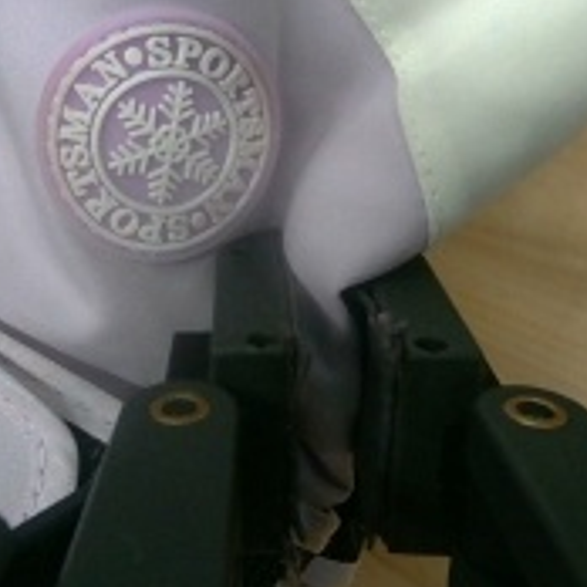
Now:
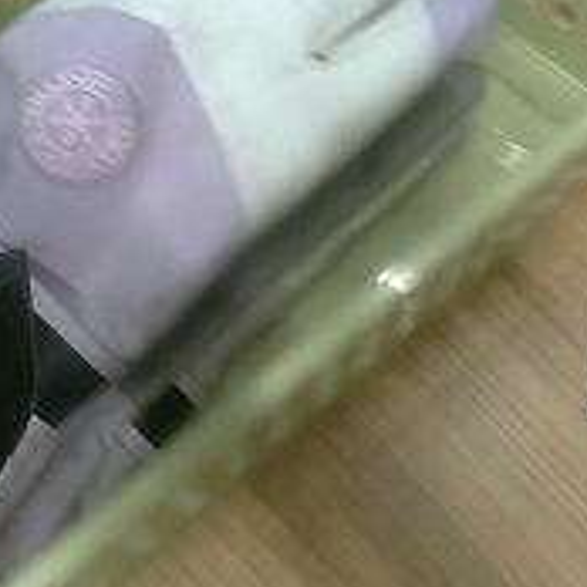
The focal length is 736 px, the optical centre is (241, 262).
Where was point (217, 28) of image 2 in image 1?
out of view
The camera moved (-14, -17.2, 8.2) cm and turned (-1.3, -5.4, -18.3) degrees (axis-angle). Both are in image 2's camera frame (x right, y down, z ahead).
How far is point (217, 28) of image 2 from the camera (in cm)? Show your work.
Same point in image 1: out of view, so can't triangulate
Estimated depth ≈ 18.9 cm
